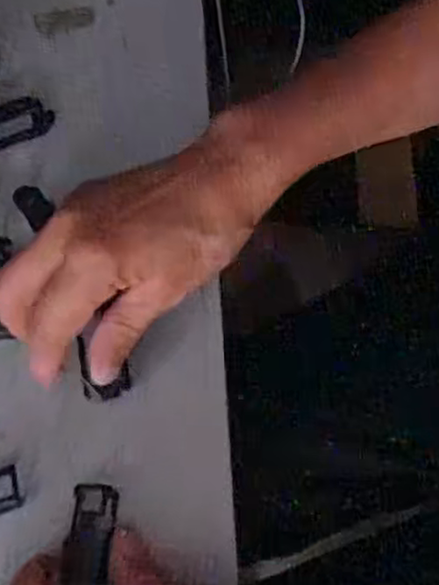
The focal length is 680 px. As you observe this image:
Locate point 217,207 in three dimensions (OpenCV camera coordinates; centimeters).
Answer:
(-0.1, -3.8, 30.5)

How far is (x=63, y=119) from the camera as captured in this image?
40.5cm

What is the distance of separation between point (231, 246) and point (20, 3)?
24.1 cm

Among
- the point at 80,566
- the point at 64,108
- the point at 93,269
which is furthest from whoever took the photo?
the point at 64,108

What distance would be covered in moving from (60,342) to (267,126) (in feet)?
0.437

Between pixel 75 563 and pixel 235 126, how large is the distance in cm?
20.3

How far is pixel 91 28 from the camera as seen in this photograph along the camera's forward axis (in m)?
0.419

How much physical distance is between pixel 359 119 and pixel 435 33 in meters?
0.058

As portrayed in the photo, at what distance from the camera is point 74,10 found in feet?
1.402

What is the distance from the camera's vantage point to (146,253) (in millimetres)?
294

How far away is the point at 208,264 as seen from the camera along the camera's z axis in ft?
1.015

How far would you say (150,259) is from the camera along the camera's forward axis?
0.297 metres

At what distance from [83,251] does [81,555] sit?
0.134 m

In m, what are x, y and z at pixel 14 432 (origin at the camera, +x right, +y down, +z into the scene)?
(-0.097, 0.065, 0.354)

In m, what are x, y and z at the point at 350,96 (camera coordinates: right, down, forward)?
(0.064, -0.096, 0.324)

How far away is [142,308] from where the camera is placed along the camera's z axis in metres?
0.317

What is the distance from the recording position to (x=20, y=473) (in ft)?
1.135

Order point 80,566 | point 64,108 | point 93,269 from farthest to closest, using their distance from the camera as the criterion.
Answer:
1. point 64,108
2. point 80,566
3. point 93,269

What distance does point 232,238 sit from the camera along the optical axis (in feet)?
1.014

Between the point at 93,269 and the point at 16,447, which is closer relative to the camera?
the point at 93,269

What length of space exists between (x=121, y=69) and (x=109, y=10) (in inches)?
1.63

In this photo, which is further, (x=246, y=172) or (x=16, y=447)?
(x=16, y=447)
